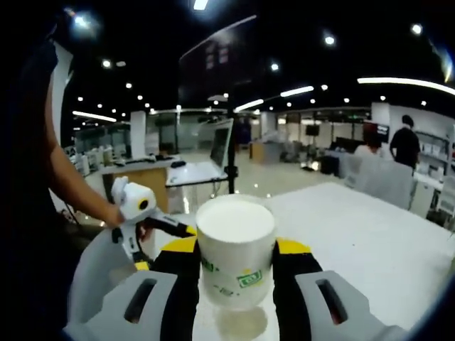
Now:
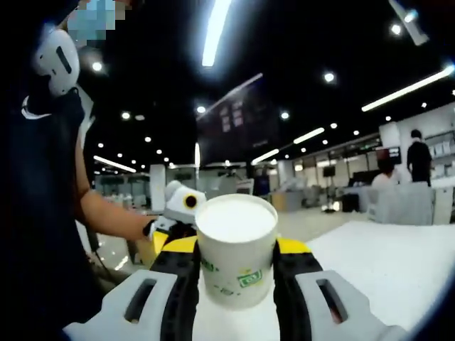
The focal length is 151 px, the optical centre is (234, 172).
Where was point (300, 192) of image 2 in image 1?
[280, 144]
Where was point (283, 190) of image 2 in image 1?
[263, 141]
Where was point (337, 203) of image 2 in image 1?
[316, 163]
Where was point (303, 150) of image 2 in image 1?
[288, 104]
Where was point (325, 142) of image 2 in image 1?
[312, 101]
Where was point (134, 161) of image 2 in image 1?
[114, 110]
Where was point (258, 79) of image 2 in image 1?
[250, 21]
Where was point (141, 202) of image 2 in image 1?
[121, 152]
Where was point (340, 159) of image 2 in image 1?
[325, 121]
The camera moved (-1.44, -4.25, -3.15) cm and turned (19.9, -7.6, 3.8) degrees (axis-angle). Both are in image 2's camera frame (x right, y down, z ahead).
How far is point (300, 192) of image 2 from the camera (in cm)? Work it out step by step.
Match in image 1: (280, 144)
Lens distortion: too large to triangulate
Depth by eye ≈ 512.8 cm
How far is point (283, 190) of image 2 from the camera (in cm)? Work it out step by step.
Match in image 1: (263, 141)
Lens distortion: small
Without the rotation = (263, 141) rotated by (-19.9, 7.6, -3.8) degrees = (284, 191)
Shift in x = 284 - 283 = 1 px, too small to triangulate
Depth by eye ≈ 537.4 cm
